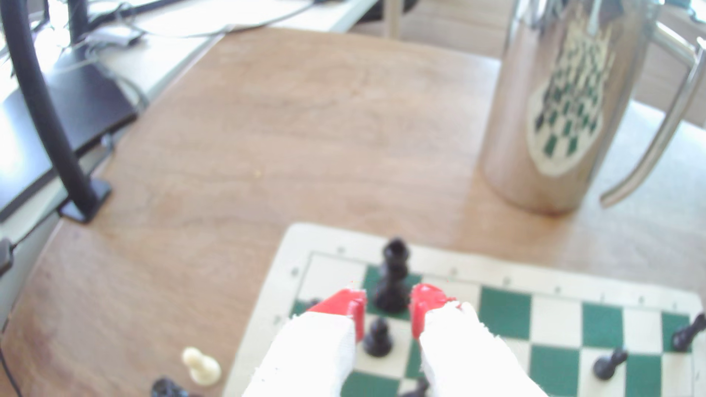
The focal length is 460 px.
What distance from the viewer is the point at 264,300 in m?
0.276

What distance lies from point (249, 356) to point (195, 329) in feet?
0.137

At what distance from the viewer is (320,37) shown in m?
0.504

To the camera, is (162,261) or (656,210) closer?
(162,261)

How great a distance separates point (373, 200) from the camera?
13.16 inches

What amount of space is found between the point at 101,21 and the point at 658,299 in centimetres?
88.8

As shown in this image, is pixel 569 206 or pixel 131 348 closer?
pixel 131 348

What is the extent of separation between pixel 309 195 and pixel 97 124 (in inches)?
10.55

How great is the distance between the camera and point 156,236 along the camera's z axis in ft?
1.003

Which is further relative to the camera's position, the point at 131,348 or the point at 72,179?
the point at 72,179

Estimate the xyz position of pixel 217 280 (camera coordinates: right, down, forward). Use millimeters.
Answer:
(-102, 48, 285)

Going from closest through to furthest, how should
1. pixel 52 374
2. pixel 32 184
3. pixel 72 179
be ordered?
pixel 52 374 → pixel 72 179 → pixel 32 184

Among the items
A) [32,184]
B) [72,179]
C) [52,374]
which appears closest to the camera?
[52,374]

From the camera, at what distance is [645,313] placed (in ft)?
0.873

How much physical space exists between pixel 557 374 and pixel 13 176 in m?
0.531

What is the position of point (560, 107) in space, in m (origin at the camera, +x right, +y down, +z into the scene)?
(0.116, -0.062, 0.251)

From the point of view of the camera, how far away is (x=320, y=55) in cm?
47.5

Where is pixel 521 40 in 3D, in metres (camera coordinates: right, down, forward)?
(0.091, -0.102, 0.245)

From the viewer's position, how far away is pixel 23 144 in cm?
36.8

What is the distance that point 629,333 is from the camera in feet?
0.842

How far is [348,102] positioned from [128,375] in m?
0.308

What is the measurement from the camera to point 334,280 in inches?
11.34

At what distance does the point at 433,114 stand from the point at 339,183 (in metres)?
0.122
